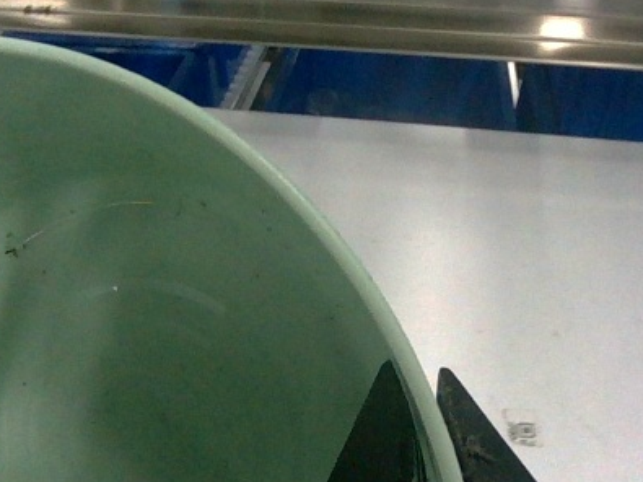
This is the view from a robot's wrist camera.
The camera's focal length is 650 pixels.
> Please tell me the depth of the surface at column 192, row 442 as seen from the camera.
4.5 inches
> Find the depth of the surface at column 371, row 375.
3.3 inches
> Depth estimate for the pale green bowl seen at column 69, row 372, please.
4.7 inches
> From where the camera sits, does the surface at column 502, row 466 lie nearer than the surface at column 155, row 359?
yes
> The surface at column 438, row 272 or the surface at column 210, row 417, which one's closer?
the surface at column 210, row 417
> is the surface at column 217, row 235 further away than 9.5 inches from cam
no
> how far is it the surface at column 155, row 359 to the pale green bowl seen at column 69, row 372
0.7 inches
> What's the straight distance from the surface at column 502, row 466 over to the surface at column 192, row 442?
2.3 inches
